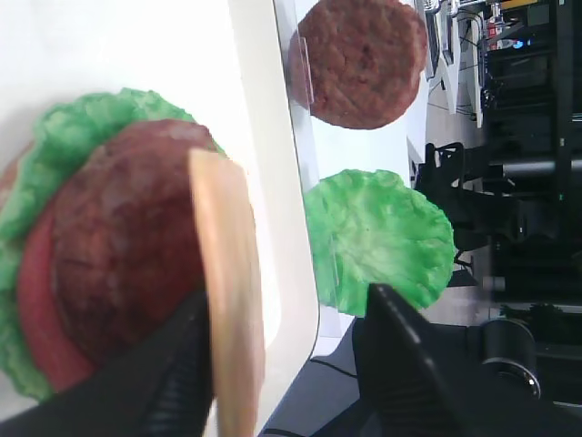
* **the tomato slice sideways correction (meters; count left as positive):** 0.06
